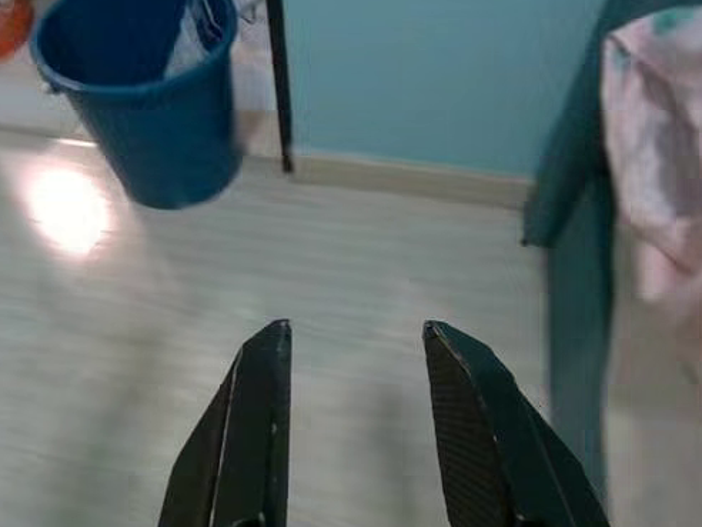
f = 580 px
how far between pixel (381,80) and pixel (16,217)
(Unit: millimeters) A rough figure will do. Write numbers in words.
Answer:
six hundred twenty-seven millimetres
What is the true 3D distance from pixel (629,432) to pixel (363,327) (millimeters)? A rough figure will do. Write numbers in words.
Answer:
three hundred ninety-seven millimetres
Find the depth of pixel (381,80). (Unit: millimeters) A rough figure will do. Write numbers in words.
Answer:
eight hundred sixteen millimetres
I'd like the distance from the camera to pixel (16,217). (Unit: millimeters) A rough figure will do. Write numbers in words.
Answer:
nine hundred twenty-nine millimetres
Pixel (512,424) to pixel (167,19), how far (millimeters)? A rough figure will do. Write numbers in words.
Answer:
nine hundred seventy-three millimetres
